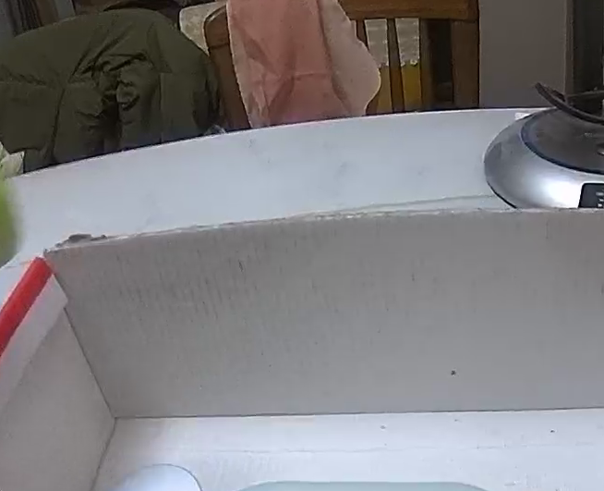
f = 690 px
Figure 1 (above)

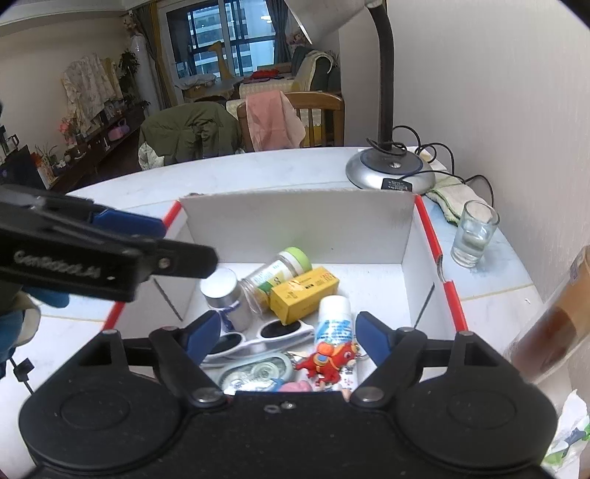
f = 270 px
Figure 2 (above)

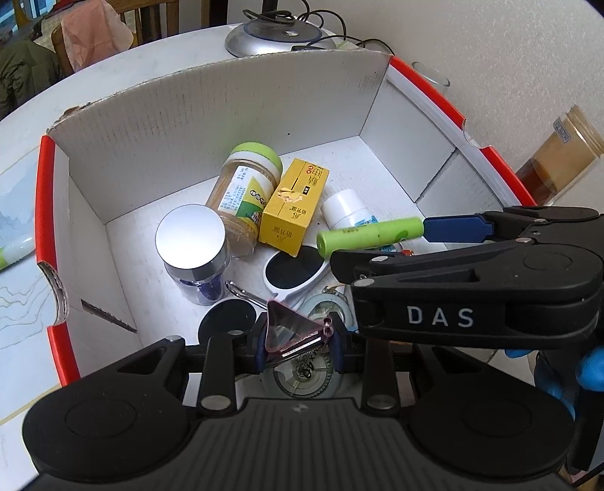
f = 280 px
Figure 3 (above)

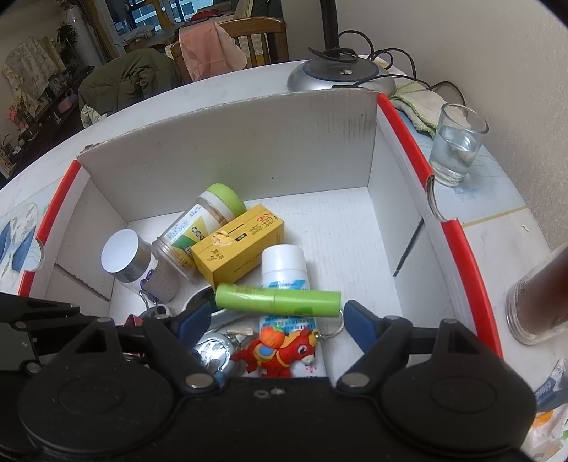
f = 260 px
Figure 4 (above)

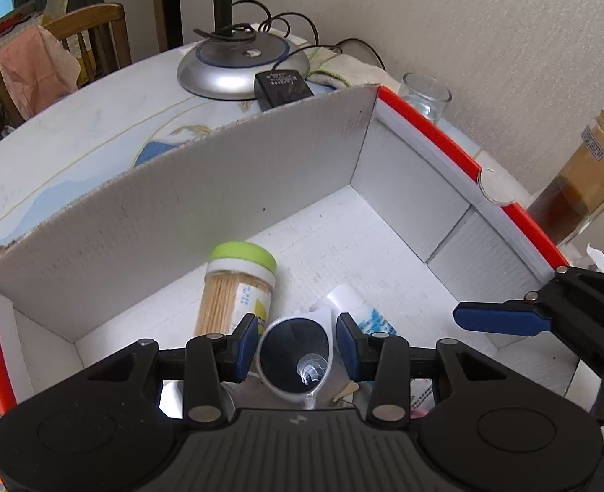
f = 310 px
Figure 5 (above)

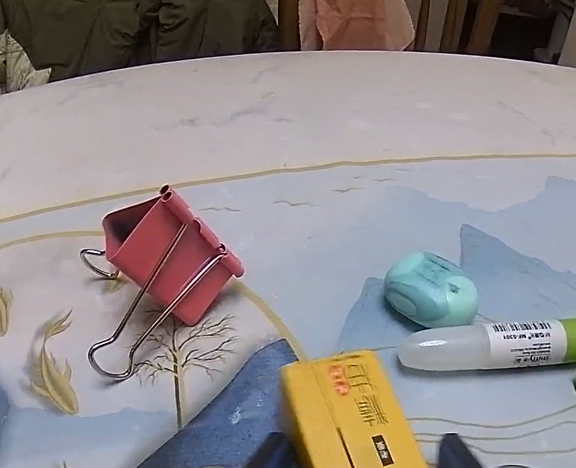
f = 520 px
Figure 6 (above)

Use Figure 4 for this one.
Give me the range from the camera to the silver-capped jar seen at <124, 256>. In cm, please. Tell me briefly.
The silver-capped jar seen at <124, 256> sits about 16.7 cm away.
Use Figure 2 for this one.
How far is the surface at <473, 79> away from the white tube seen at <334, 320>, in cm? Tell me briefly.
They're about 58.7 cm apart.
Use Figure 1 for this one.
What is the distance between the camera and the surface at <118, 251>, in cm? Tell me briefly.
30.0 cm from the camera.
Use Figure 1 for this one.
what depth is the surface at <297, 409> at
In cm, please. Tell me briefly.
The camera is 33.5 cm from the surface at <297, 409>.
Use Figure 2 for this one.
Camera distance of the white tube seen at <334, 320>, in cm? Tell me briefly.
26.0 cm.
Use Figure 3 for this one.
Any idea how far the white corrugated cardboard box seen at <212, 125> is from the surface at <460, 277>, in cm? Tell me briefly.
approx 18.8 cm
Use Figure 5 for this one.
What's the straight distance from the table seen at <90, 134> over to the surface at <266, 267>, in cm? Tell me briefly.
I get 29.1 cm.
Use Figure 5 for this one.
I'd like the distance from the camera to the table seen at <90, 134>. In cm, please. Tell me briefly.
Depth: 29.6 cm.
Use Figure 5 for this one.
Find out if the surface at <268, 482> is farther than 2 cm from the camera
Yep
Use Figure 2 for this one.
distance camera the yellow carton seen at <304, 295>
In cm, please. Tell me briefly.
About 27.7 cm from the camera.
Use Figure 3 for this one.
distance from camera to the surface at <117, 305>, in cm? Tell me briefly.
15.5 cm or so.
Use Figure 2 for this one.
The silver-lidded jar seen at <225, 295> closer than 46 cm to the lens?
Yep
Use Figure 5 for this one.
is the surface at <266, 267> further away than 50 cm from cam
Nope
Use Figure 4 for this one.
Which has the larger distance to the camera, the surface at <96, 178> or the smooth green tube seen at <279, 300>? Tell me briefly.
That's the surface at <96, 178>.
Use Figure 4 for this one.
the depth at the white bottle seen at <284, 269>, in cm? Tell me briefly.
I'd say 18.7 cm.
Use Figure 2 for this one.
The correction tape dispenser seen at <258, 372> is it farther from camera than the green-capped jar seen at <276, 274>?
Nope
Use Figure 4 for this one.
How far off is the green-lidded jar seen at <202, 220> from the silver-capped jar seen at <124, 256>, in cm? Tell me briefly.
About 6.9 cm, straight-line.
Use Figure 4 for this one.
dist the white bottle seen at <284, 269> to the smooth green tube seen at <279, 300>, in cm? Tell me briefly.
Roughly 3.1 cm.
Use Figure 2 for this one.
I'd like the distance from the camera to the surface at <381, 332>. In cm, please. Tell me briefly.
Close to 10.7 cm.
